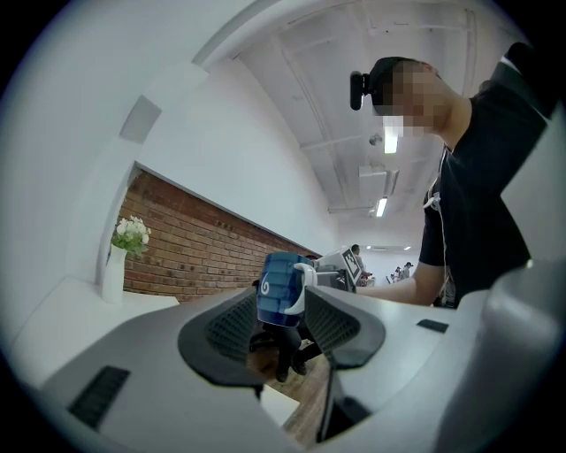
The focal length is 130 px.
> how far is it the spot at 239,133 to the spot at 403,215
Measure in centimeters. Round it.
501 cm
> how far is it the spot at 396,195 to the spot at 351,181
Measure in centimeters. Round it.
146 cm
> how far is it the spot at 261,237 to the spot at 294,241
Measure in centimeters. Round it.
57 cm
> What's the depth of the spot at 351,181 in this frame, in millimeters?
2796 mm
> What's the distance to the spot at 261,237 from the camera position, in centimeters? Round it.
147 cm
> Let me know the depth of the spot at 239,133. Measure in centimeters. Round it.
100 cm
